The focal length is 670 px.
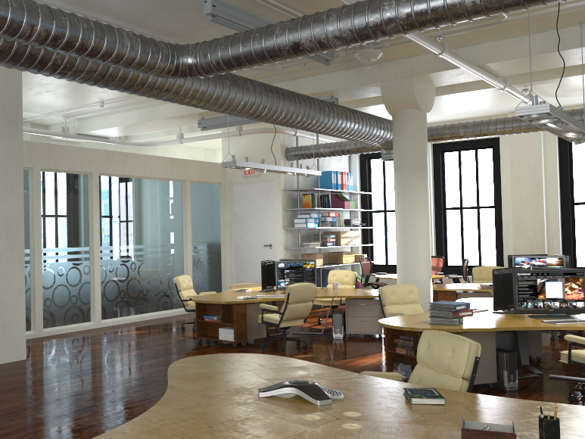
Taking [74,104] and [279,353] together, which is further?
[74,104]

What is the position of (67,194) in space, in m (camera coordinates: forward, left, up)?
(12.08, 4.17, 0.48)

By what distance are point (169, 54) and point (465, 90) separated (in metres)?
8.05

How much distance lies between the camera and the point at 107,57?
5.84m

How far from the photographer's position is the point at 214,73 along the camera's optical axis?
6.68 m

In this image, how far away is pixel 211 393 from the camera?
14.4 ft

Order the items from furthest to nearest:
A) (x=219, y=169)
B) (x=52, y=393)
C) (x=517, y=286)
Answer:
(x=219, y=169) > (x=517, y=286) > (x=52, y=393)

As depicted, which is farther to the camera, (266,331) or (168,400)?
(266,331)

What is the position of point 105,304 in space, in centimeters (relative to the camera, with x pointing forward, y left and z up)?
(1288, 365, -170)

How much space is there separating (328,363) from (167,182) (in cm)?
674

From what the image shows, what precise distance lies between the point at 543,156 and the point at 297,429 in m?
14.4

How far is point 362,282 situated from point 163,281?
233 inches

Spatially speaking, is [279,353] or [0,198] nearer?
[0,198]

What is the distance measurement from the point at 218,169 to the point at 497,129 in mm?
6195

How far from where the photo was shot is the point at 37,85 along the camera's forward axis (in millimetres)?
11003

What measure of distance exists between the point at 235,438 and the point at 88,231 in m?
9.81

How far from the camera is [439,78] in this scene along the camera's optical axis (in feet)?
36.8

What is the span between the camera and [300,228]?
15.7 metres

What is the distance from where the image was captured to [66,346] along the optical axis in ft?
34.2

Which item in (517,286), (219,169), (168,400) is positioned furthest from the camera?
(219,169)

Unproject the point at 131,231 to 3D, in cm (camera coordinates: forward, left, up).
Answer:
(1360, 330, -26)

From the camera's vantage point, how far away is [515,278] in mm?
8573

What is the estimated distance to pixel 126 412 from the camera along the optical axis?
6567 mm
